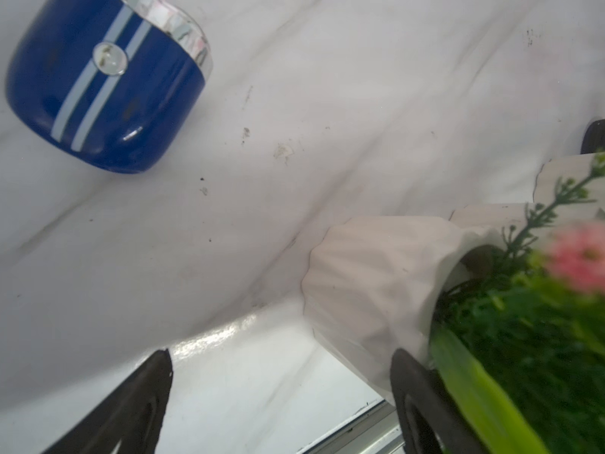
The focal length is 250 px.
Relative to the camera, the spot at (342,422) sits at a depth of 18.6 cm.
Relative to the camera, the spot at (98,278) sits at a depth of 11.2 cm.
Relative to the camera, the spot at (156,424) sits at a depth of 8.3 cm.
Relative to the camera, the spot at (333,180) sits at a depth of 17.2 cm.
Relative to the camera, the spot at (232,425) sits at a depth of 14.7 cm.
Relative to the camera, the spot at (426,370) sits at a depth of 8.6 cm.
